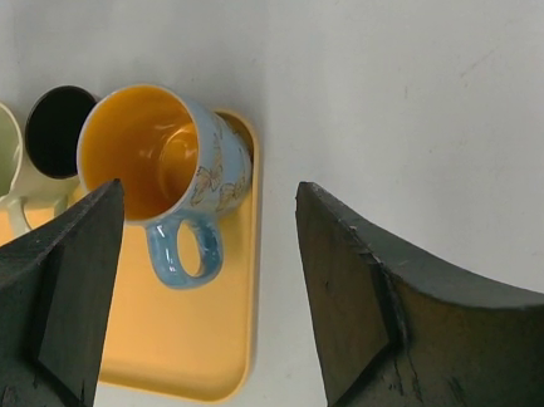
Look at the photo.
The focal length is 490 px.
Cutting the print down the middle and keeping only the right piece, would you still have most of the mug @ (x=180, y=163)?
No.
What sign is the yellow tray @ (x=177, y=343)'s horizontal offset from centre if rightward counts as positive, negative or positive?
Negative.
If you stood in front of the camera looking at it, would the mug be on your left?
No.
